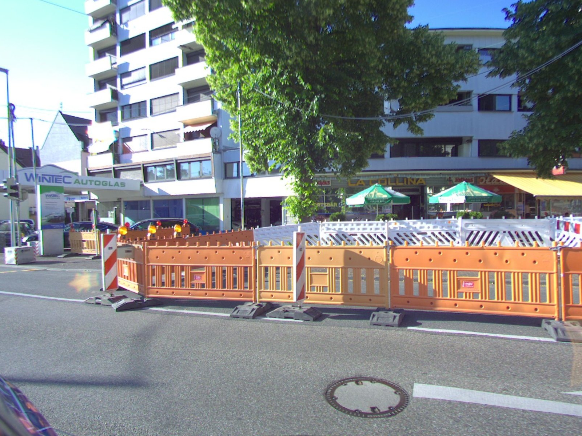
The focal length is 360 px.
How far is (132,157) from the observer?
3037cm

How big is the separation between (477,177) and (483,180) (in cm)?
35

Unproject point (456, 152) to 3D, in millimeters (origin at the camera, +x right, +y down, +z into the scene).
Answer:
(10518, -4071, 22649)

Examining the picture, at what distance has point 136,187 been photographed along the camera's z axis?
28.0 metres

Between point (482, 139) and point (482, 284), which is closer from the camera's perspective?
point (482, 284)

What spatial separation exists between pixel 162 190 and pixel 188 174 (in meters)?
2.24

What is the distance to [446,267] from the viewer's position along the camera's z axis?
5.05 metres

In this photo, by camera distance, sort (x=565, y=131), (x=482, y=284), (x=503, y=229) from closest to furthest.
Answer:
(x=482, y=284) < (x=503, y=229) < (x=565, y=131)

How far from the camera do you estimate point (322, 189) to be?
12745 mm

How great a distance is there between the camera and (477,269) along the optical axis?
494 cm

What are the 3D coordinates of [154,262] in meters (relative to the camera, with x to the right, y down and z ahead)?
(-2.44, 0.78, 6.59)

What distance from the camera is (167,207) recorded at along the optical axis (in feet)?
94.0

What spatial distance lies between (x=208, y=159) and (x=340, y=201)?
32.0 feet

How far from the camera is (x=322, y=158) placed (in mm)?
12433

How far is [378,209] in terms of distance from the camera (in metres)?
21.5

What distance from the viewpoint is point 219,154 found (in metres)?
25.5

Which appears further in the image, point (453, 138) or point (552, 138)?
point (453, 138)

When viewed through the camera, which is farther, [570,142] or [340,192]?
[340,192]

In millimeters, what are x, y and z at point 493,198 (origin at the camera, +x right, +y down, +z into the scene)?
(9291, -856, 16312)

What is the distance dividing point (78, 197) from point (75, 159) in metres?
22.9

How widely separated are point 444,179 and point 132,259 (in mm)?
18770

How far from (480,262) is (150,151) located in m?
28.5

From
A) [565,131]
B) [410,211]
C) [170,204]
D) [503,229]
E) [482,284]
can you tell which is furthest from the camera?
[170,204]
